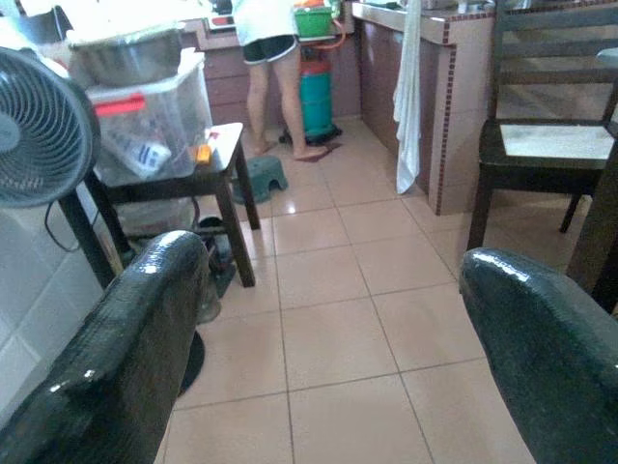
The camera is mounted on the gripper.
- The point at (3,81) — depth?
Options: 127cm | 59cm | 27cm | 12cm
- 59cm
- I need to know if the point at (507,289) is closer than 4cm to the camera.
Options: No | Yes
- No
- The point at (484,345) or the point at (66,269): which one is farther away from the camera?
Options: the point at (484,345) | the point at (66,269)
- the point at (66,269)
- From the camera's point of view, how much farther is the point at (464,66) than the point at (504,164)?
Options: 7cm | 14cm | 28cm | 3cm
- 28cm
